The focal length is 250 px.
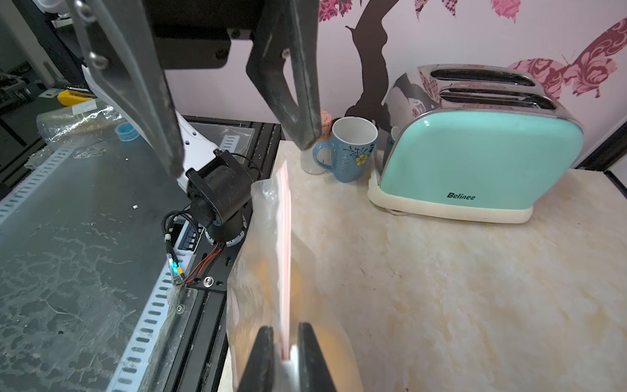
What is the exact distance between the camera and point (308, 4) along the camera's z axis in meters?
0.119

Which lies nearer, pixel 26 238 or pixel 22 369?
pixel 22 369

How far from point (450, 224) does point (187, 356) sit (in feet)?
1.545

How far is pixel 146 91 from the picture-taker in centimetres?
8.0

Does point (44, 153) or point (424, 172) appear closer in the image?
point (424, 172)

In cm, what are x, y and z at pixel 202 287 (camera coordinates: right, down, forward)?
(-16.8, 12.9, 36.5)

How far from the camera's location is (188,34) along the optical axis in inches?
5.00

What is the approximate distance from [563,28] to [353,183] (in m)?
0.424

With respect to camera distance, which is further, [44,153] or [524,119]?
[44,153]

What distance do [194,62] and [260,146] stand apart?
455 millimetres

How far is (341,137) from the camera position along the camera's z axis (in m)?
0.500

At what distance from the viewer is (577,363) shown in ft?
1.200

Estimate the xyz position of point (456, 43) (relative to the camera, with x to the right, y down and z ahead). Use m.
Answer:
(0.262, -0.264, 0.505)

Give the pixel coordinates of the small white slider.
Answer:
(288, 366)

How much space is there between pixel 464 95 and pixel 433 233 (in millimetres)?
214

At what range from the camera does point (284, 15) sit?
0.396ft

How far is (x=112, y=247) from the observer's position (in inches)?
15.55

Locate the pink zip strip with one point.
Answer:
(284, 229)

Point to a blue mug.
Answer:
(350, 150)

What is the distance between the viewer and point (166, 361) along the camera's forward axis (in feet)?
1.014
